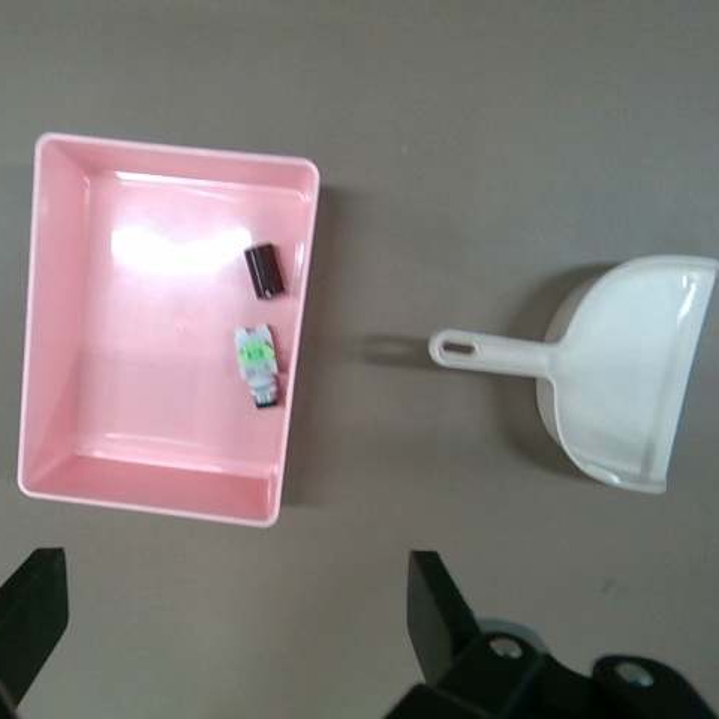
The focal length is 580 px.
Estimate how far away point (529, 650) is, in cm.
10.3
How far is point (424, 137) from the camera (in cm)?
56.8
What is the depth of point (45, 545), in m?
0.64
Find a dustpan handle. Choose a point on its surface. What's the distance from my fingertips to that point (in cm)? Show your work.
Where the fingertips would meet: at (237, 585), depth ~ 16.4 cm
Dustpan handle: at (460, 351), depth ~ 59.0 cm
Forward = object depth - fingertip depth = 59.0 - 16.4 = 42.6 cm
Right of the fingertips ~ 20.0 cm
Down from the fingertips ~ -7.7 cm
Straight-line distance = sqrt(forward**2 + right**2 + down**2) = sqrt(42.6**2 + 20.0**2 + (-7.7)**2) = 47.7 cm
